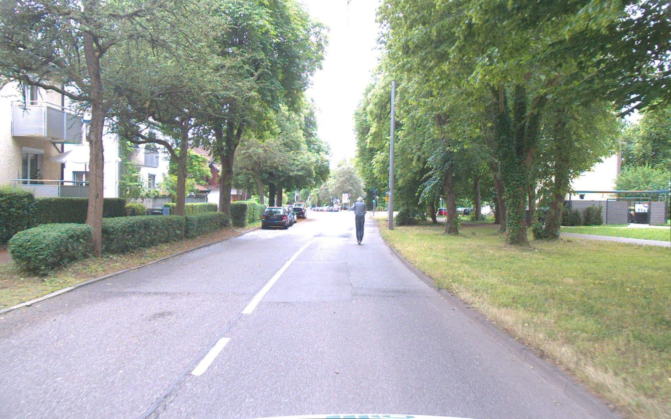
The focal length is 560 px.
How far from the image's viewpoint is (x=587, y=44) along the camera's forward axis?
6.76 metres

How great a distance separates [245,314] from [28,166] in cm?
1960

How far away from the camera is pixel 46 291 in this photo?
31.8 feet

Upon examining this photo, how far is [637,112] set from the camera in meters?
6.89

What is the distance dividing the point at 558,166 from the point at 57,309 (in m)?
22.3

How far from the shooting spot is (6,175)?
21554mm

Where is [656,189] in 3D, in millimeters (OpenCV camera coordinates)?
(29119, -1487, 52107)

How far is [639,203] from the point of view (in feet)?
160

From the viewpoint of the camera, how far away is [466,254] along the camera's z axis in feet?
57.4

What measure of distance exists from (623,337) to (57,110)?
26.0 metres

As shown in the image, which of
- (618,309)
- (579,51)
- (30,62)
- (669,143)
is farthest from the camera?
(669,143)

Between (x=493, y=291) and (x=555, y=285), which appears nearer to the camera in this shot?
(x=493, y=291)

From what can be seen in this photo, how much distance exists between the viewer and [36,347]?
6082mm

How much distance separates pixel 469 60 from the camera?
29.1ft

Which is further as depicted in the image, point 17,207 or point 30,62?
point 17,207

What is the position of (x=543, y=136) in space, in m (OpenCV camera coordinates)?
(8.06, -2.63, 22.46)

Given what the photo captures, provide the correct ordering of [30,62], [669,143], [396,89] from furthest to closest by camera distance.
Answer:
[669,143], [396,89], [30,62]

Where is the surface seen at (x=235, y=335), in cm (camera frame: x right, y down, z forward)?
(-128, 149, 681)

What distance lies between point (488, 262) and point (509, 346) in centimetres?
927

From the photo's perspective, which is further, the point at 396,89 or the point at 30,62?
the point at 396,89

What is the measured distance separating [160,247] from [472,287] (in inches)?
446

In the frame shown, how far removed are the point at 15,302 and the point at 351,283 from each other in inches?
236

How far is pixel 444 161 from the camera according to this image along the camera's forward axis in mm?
29659
